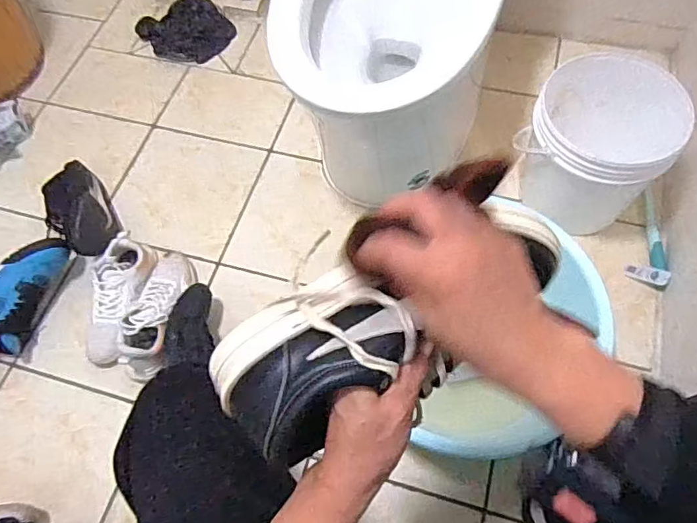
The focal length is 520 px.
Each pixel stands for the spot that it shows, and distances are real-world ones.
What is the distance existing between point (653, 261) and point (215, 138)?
3.220 feet

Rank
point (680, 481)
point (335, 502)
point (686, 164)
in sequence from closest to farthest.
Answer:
point (335, 502), point (680, 481), point (686, 164)

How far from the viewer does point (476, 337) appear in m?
0.30

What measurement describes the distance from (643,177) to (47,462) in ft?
3.65

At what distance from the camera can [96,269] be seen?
101.8 cm

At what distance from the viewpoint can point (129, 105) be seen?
128.2 centimetres

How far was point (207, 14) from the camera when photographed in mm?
1389

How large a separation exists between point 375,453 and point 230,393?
0.343 ft

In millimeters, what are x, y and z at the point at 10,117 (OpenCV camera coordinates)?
(-775, -331, 1215)

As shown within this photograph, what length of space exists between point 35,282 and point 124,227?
0.637 ft

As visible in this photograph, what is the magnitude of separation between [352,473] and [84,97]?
1.28 metres

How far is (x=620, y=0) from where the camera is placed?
118.9cm

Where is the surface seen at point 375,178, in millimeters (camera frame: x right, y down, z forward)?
(57, -172, 1075)

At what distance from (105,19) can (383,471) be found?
1505 mm

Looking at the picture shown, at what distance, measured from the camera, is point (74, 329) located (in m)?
1.04

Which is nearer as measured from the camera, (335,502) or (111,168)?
(335,502)

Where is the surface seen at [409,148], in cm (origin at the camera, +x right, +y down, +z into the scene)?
(12.4, -23.0, 105.1)

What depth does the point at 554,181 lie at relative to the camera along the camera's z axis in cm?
107.0

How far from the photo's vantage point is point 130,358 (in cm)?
95.0

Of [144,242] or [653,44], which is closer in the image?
[144,242]

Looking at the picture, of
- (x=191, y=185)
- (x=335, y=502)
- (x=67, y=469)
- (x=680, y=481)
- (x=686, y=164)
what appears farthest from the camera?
(x=191, y=185)

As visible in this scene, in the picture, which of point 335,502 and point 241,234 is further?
point 241,234

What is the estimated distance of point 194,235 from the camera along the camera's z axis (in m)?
1.13
